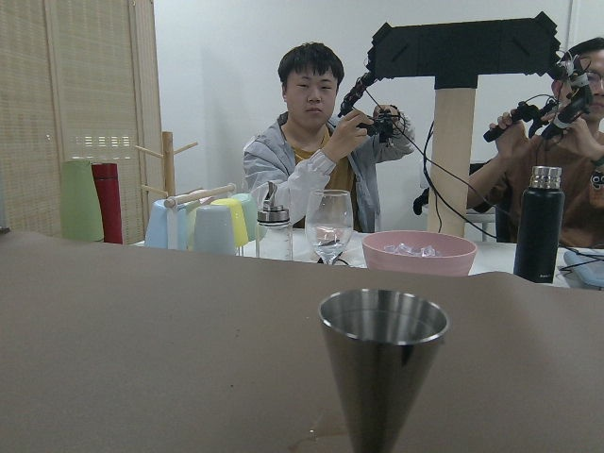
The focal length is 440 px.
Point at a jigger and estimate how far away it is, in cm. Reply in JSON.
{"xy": [387, 375], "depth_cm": 14.5}
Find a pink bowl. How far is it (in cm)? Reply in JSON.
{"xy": [428, 264], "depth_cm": 68.4}
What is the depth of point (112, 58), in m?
1.728
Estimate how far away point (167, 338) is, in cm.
39.4
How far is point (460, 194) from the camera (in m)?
1.110
